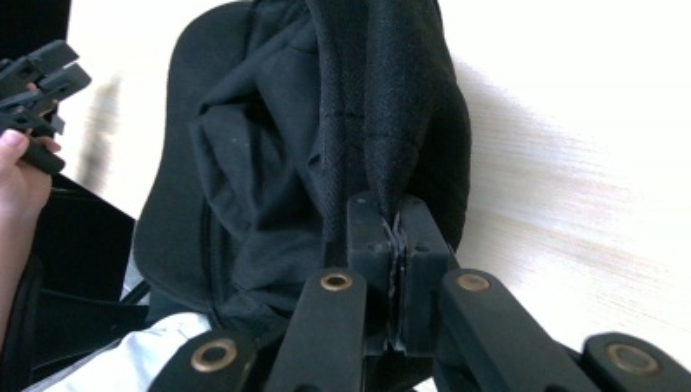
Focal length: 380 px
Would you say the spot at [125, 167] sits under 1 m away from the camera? Yes.
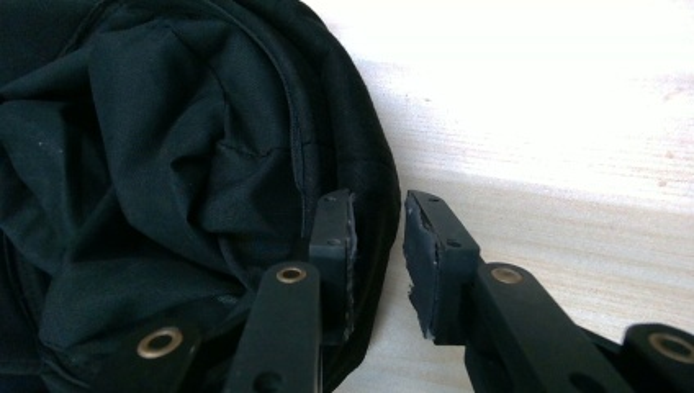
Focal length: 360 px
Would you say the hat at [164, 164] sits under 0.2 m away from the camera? Yes.
